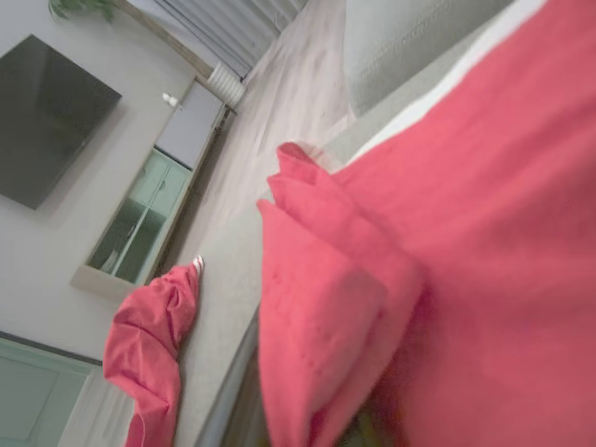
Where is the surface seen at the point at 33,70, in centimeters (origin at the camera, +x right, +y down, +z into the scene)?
(-186.4, -108.2, 213.4)

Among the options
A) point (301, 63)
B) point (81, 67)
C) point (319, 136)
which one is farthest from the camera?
point (81, 67)

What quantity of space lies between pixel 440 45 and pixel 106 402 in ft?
7.422

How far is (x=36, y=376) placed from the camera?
178.4 centimetres

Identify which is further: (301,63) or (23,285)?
(301,63)

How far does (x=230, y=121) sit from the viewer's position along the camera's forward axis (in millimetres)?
3090

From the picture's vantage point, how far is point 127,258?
191.4cm

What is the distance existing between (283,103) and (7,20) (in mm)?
2180

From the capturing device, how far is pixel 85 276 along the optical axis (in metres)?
1.728

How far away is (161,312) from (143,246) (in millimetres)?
1886

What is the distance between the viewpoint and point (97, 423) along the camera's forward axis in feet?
5.390

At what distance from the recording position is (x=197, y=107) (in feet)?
8.881

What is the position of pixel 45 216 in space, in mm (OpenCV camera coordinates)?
(-1603, -44, 1887)

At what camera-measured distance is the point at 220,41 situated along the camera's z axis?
11.652 feet

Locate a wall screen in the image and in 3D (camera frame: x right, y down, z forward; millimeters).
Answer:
(13, 118), at (-1825, -679, 1922)

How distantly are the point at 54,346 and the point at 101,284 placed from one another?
43.7 centimetres

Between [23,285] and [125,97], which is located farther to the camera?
[125,97]

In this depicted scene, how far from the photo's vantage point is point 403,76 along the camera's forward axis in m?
0.441
